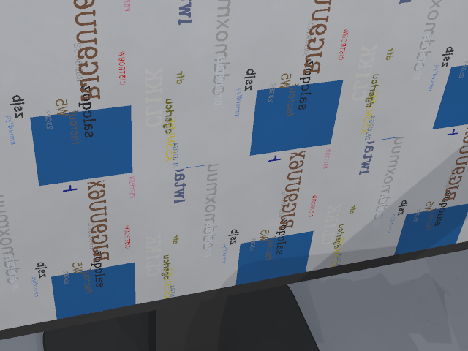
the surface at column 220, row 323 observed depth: 0.589m
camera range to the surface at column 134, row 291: 0.519m
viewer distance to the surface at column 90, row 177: 0.441m
